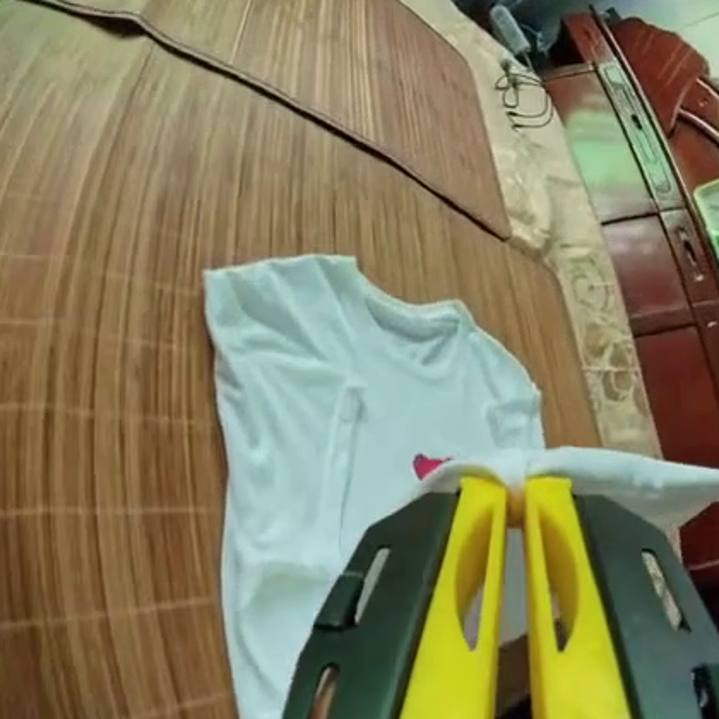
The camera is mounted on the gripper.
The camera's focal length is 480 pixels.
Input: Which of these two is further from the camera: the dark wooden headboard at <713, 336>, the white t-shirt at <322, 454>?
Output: dark wooden headboard
